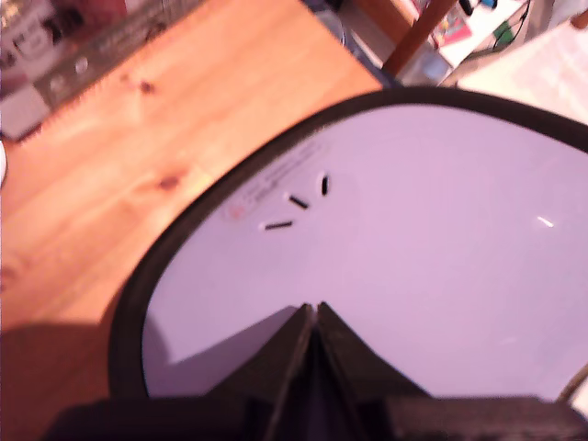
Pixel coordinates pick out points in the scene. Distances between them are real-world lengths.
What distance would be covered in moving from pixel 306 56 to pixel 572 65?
1.074 meters

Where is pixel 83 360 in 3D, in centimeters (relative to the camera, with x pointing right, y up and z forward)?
(-18.4, -12.1, 35.8)

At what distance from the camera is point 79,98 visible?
41.4 cm

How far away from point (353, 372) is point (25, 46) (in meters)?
0.363

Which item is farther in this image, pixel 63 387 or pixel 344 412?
pixel 63 387

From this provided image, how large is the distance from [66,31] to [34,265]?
0.663ft

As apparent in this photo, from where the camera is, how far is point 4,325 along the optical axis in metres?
0.351

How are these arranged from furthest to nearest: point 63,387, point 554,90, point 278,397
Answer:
point 554,90, point 63,387, point 278,397

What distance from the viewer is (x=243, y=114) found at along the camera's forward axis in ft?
1.488

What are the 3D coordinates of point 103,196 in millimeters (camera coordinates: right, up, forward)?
(-184, 22, 396)

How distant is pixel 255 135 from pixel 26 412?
12.78 inches

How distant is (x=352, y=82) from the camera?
0.499 meters

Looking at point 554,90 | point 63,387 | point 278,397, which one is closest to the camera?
point 278,397

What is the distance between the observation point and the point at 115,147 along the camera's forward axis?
0.411m

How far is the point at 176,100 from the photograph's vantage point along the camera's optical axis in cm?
43.9

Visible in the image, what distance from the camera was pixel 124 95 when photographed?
0.427m

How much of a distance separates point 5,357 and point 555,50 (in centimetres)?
142.3

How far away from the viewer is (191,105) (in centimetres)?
44.2

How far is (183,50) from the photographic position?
45.6 centimetres

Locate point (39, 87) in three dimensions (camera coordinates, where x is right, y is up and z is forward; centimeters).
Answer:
(-22.4, 11.4, 36.2)

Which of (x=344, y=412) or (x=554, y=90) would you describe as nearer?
(x=344, y=412)

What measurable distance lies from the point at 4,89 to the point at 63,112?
2.90 inches

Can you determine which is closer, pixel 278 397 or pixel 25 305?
pixel 278 397
